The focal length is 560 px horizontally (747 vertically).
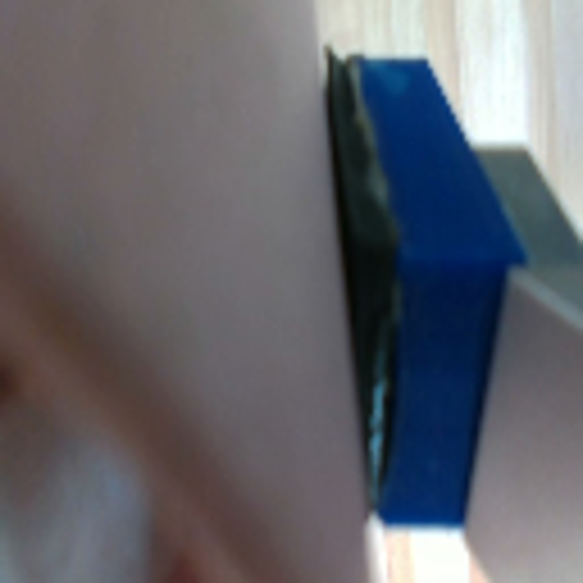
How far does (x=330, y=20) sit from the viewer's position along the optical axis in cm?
58.3

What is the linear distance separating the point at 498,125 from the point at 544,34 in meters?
0.080

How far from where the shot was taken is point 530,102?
1.969 feet

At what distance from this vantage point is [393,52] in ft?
1.935

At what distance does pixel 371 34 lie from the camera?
1.923 feet

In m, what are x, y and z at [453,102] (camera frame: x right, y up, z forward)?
(0.171, 0.149, 0.601)

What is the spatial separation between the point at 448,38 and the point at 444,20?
0.57 inches

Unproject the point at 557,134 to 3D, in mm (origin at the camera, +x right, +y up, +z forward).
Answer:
(284, 124, 607)

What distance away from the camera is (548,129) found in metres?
0.606

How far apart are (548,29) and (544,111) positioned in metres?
0.062

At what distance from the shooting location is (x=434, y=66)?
0.593 m

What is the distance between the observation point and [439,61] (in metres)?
0.592

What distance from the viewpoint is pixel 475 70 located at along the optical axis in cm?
59.4

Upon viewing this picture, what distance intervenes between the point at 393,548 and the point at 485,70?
430mm

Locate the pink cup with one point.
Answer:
(161, 275)
